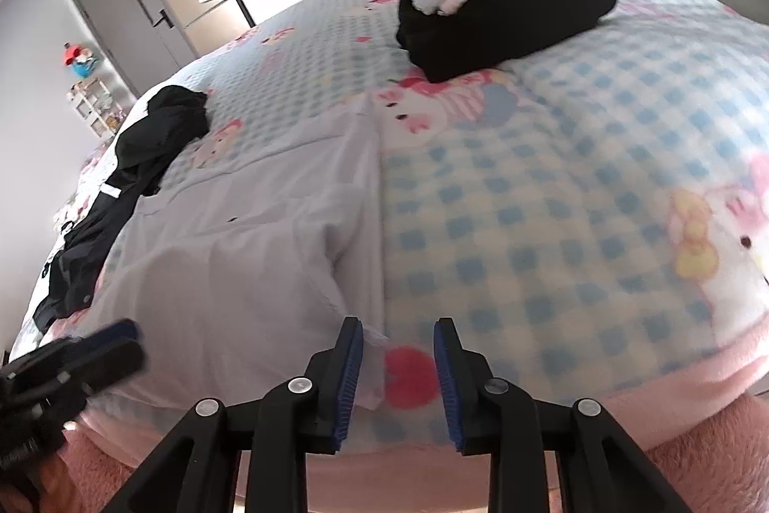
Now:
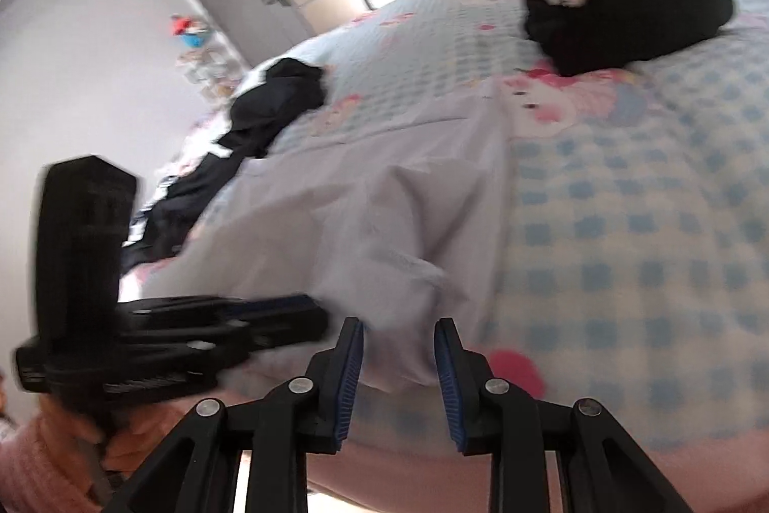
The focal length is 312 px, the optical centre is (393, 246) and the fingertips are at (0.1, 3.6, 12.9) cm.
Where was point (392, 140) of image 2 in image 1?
[273, 165]
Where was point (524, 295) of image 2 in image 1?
[407, 297]
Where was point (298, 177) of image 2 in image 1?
[189, 213]
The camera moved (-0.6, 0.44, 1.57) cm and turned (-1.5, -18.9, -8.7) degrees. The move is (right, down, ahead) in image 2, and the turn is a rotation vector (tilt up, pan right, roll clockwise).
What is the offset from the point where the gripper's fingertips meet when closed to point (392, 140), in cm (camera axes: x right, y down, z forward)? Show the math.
Match in image 1: (273, 165)
Lens distortion: too large to triangulate
Depth by eye ≈ 27.9 cm
Right of the camera ≈ -0.1 cm
Down from the camera ≈ -9.9 cm
Offset = (right, down, depth) - fingertips = (-0.1, -9.9, 27.9) - (0.1, 3.6, 12.9) = (-0.2, -13.5, 15.0) cm
If I closed now, would that point be between the fingertips? no
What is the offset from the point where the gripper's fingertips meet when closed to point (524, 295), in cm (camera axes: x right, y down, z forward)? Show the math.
Match in image 1: (407, 297)
Lens distortion: too large to triangulate
Depth by eye ≈ 14.0 cm
Right of the camera ≈ 6.3 cm
Down from the camera ≈ 2.4 cm
Offset = (right, down, depth) - fingertips = (6.3, 2.4, 14.0) - (0.1, 3.6, 12.9) = (6.2, -1.2, 1.1) cm
If I closed now, would that point be between the fingertips? no
